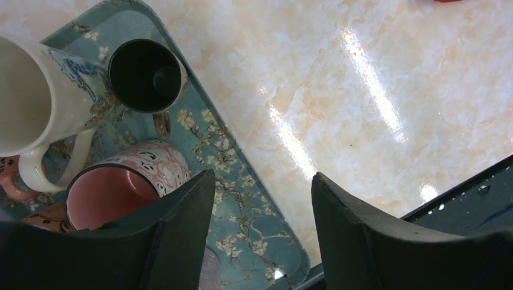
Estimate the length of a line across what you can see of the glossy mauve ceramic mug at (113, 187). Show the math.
Real size ≈ 12.7 cm
Opposite edges: (66, 211), (181, 155)
Size in the image = √((181 - 66)² + (211 - 155)²) = 128 px
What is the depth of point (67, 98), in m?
0.204
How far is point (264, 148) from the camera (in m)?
0.353
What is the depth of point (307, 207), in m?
0.375
